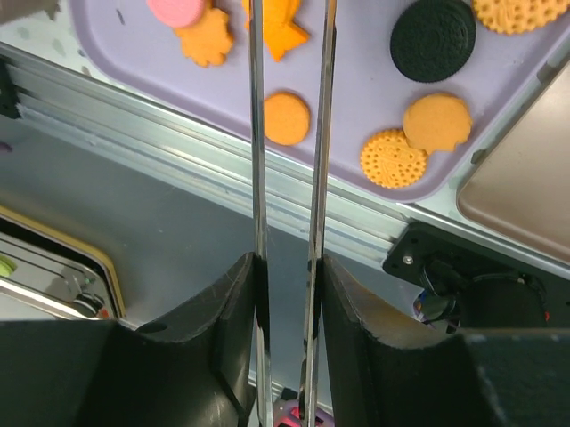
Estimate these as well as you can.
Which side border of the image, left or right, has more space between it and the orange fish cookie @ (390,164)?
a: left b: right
a
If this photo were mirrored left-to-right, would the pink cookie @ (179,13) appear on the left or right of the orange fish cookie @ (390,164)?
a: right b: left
a
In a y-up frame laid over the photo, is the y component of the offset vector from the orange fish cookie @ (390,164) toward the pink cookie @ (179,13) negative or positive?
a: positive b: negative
a
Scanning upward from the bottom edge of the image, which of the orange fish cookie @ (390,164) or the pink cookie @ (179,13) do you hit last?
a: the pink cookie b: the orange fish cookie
a
